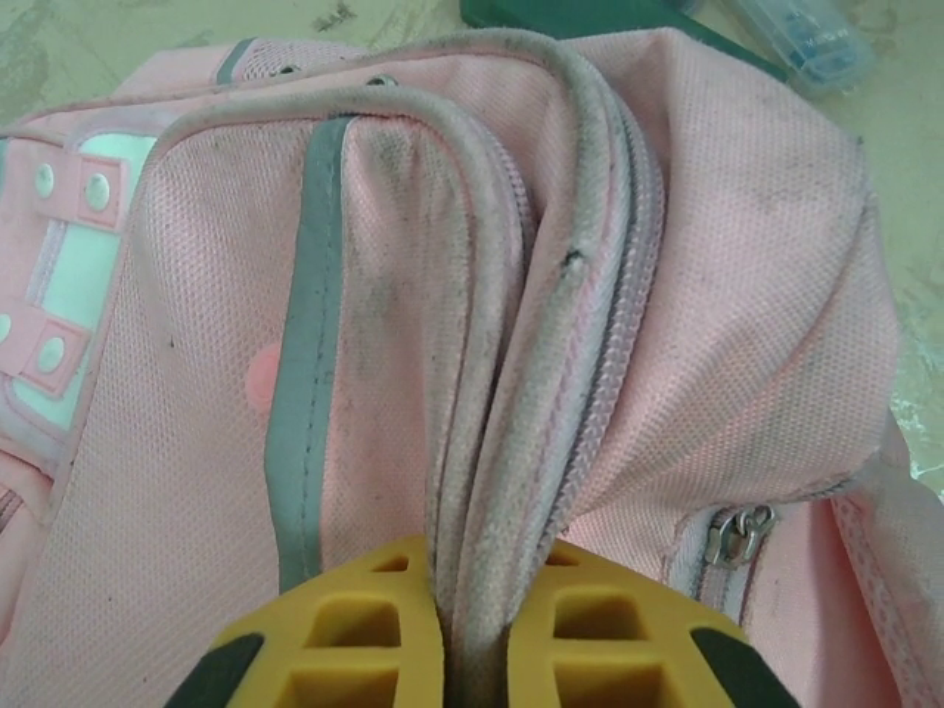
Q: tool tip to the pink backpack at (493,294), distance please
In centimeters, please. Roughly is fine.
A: 5
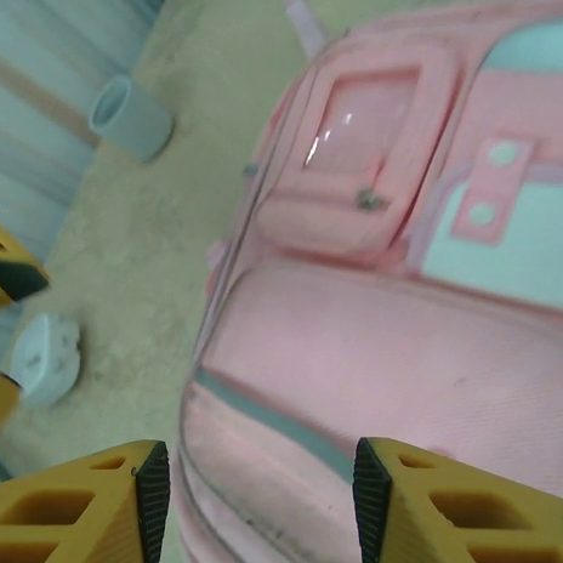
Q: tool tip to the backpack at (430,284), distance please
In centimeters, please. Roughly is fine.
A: 17
